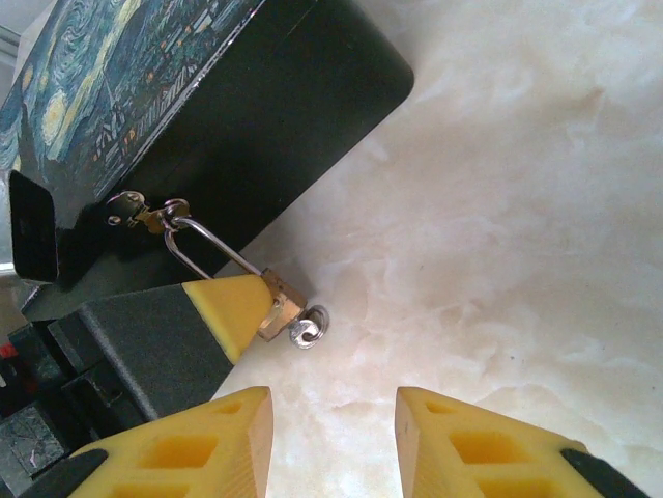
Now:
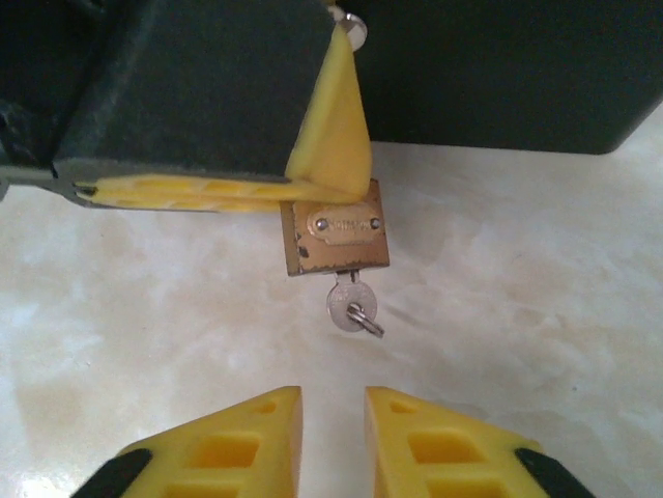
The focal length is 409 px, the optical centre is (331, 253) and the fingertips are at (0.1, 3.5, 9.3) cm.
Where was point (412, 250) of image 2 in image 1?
[351, 313]
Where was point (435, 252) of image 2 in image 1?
[365, 304]
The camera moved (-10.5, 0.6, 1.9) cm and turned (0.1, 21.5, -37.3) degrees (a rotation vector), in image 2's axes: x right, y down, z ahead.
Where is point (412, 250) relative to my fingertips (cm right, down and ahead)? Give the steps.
Same point in image 1: (351, 313)
Lens distortion: small
Corrected for the turn = (351, 313) rotated by (-0.1, -21.5, 37.3) degrees = (159, 267)
Shift in x = 159 − 412 = -253 px
Pixels from centre = 159 − 331 = -172 px
Depth = (focal length × move right − pixels from centre × move ahead) ÷ shift = (409 × (-10.5) − (-172) × 1.9) ÷ (-253) = (-4294.5 − (-326.8)) ÷ (-253) = -3967.7 ÷ (-253) = 15.7 cm
Right of the camera = (x − centre x) × depth ÷ focal length = (412 − 331) × 15.7 ÷ 409 = 3.1 cm
Down from the camera = (y − centre y) × depth ÷ focal length = (250 − 253) × 15.7 ÷ 409 = -0.1 cm
From the fingertips = (right, down, depth) − fingertips = (3.1, -0.1, 15.7) − (0.1, 3.5, 9.3) = (3.0, -3.6, 6.4) cm
If I closed now, would that point be between the fingertips? no
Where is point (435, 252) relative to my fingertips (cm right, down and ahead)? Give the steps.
Same point in image 1: (365, 304)
Lens distortion: small
Corrected for the turn = (365, 304) rotated by (-0.1, -21.5, 37.3) degrees = (178, 268)
Shift in x = 178 − 435 = -257 px
Pixels from centre = 178 − 331 = -153 px
Depth = (focal length × move right − pixels from centre × move ahead) ÷ shift = (409 × (-10.5) − (-153) × 1.9) ÷ (-257) = (-4294.5 − (-290.7)) ÷ (-257) = -4003.8 ÷ (-257) = 15.6 cm
Right of the camera = (x − centre x) × depth ÷ focal length = (435 − 331) × 15.6 ÷ 409 = 4.0 cm
Down from the camera = (y − centre y) × depth ÷ focal length = (252 − 253) × 15.6 ÷ 409 = 0.0 cm
From the fingertips = (right, down, depth) − fingertips = (4.0, 0.0, 15.6) − (0.1, 3.5, 9.3) = (3.9, -3.5, 6.3) cm
If I closed now, would that point be between the fingertips? no
